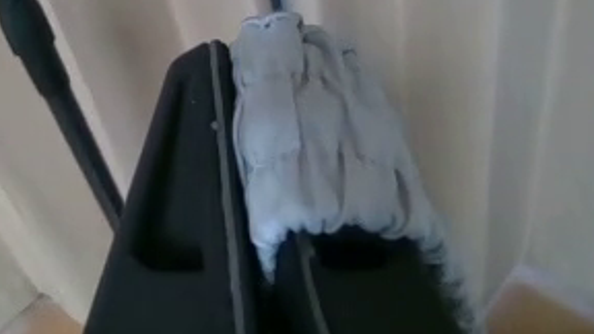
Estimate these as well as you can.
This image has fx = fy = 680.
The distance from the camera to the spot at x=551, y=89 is 84.4 centimetres.
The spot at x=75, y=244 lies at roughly 102.8 centimetres from the camera.
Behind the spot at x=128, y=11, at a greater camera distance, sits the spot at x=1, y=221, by 29.4 centimetres.
